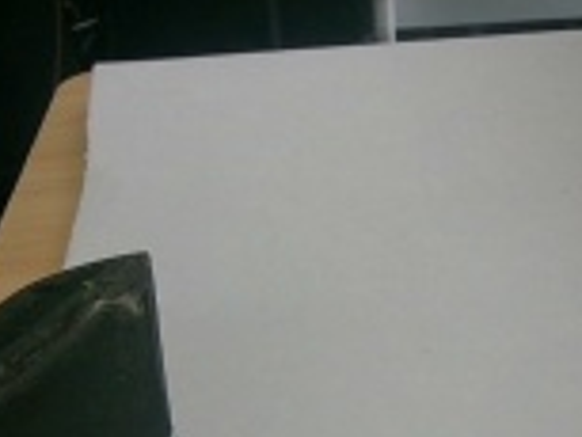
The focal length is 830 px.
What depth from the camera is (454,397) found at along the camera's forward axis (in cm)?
19.2

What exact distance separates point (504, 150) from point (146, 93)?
0.17 m

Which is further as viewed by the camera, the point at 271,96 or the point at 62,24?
the point at 62,24

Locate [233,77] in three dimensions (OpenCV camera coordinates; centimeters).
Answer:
(-2.4, -6.5, 40.6)

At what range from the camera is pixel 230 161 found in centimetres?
32.4

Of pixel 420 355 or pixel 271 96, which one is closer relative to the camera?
pixel 420 355

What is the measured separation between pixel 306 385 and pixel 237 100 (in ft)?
0.65

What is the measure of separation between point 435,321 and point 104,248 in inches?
4.38

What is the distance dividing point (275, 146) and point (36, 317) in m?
0.25

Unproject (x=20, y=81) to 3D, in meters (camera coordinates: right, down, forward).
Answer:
(-0.415, -0.216, 1.462)

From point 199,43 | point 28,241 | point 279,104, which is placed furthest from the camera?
point 199,43

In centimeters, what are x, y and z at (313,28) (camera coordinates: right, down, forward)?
(5.5, -39.4, 176.9)

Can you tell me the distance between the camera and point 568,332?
20.8 centimetres

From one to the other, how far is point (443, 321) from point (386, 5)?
1541 mm

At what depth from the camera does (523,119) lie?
1.091ft

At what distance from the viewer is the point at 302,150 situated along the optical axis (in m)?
0.33

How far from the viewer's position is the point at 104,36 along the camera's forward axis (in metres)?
1.72

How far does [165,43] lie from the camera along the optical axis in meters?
1.75

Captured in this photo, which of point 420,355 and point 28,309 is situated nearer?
point 28,309

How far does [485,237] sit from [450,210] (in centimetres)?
2.0

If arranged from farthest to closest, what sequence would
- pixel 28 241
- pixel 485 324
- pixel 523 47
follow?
pixel 523 47
pixel 28 241
pixel 485 324

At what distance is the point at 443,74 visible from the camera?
15.27 inches

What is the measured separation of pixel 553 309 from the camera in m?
0.22
